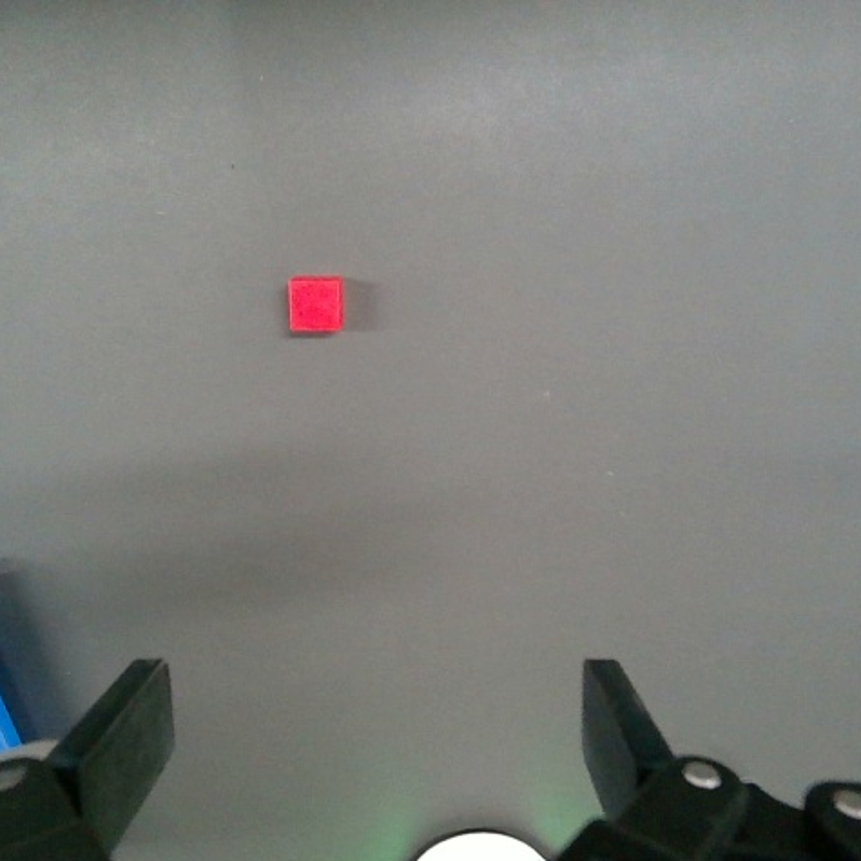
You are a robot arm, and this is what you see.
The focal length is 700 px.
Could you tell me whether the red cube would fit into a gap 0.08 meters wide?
yes
